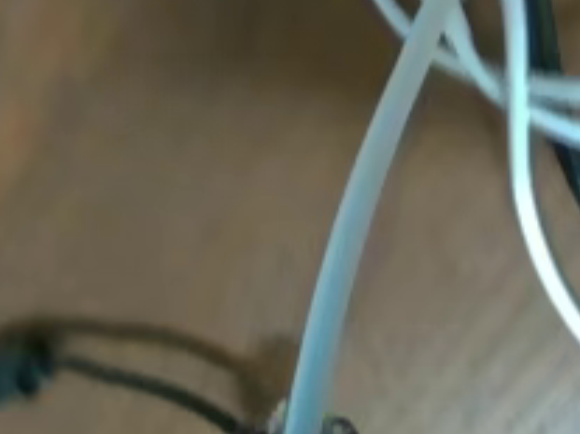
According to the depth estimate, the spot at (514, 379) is 16.9 centimeters from the camera.
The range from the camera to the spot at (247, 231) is 18.2 centimeters.
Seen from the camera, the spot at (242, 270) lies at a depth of 18.3 centimeters.
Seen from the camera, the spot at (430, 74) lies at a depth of 16.1 centimeters.
